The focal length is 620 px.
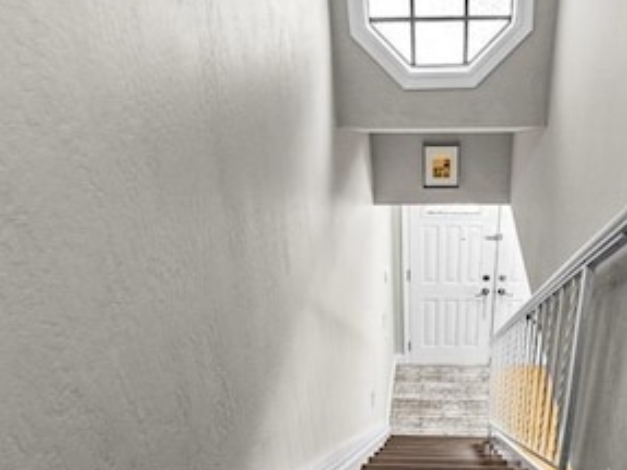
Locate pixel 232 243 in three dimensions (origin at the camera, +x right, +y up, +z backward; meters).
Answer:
(-0.15, -0.02, -1.35)

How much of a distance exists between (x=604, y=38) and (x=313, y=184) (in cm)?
120

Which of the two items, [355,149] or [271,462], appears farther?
[355,149]

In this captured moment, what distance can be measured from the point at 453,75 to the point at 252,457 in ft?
8.46

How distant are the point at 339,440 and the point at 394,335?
122 inches

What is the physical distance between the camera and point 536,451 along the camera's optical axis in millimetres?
2609

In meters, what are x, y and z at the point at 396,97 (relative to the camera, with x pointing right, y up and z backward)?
(0.49, 0.77, -3.47)

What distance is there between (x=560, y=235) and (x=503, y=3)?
1.32m

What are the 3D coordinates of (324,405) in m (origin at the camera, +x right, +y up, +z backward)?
(0.06, -0.71, -2.57)

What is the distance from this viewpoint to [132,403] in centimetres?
88

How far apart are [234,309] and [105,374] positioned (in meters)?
0.55

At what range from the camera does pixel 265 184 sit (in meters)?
1.68

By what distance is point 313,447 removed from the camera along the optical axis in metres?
2.26

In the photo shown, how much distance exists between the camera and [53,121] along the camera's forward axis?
0.71m

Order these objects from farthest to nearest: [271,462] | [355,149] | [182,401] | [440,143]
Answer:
[440,143] → [355,149] → [271,462] → [182,401]

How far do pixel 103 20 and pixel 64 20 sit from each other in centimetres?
9

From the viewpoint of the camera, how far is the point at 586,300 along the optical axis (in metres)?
1.59

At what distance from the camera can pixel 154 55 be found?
3.16 feet

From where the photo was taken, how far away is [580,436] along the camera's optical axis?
178cm

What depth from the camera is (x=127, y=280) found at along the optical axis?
87 cm

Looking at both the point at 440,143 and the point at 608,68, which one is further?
the point at 440,143

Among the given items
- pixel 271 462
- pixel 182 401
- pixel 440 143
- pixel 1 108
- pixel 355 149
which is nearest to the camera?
pixel 1 108

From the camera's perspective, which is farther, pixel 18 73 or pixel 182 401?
pixel 182 401
